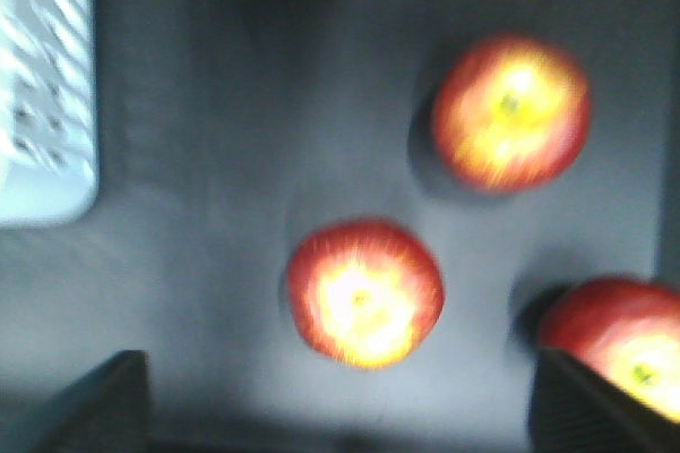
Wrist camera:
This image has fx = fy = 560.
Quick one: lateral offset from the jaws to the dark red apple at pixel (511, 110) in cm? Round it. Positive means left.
-8
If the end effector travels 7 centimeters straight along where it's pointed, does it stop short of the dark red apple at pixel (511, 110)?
Yes.
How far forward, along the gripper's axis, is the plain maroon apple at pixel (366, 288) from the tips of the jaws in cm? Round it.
13
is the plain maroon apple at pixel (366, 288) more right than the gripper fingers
Yes.
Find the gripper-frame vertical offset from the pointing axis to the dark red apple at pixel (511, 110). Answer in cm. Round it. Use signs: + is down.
-4
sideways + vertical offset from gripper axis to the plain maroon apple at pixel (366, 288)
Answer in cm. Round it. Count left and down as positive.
(-1, 3)
